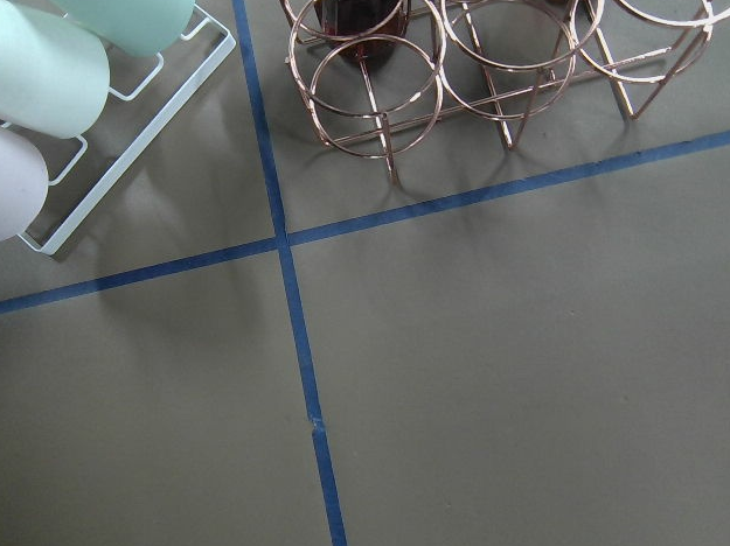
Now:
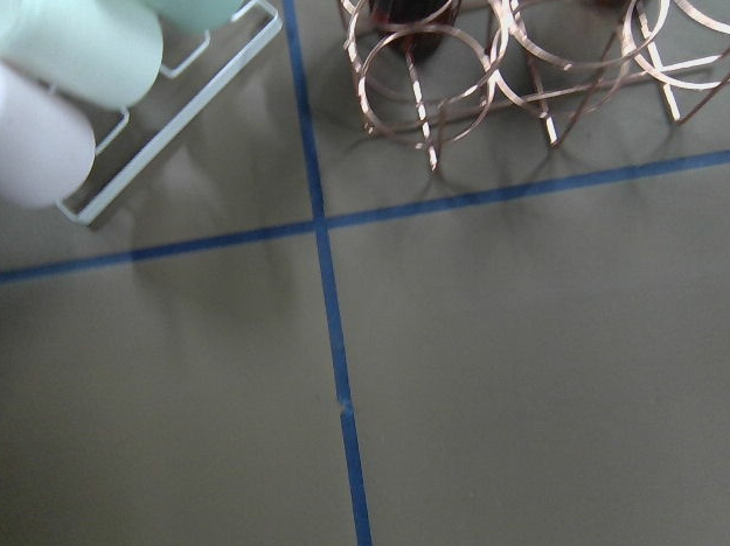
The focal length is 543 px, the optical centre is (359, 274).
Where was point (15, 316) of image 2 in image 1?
out of view
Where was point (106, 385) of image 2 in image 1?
[79, 414]
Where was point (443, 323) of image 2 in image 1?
[410, 332]
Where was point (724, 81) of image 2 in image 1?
[672, 72]
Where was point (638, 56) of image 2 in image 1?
[589, 53]
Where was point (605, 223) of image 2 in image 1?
[566, 222]
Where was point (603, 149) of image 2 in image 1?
[560, 149]
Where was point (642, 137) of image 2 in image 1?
[598, 133]
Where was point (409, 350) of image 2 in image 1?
[378, 361]
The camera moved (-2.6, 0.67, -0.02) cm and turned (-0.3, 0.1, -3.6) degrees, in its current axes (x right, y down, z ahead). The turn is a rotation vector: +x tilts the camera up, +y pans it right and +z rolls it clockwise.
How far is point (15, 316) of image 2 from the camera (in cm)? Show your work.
Match in image 1: out of view, so can't triangulate
Estimated depth ≈ 39.6 cm
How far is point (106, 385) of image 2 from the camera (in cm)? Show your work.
Match in image 1: (79, 414)
Lens distortion: small
With the camera's turn undone = (79, 414) rotated by (0.3, -0.1, 3.6) degrees = (70, 393)
Shift in x = 70 − 106 = -36 px
Pixels from centre = 70 − 359 = -289 px
Depth = (focal length × move right − pixels from centre × move ahead) / shift = (543 × (-2.6) − (-289) × (-0.02)) / (-36) = (-1411.8 − 5.78) / (-36) = -1417.58 / (-36) = 39.4 cm
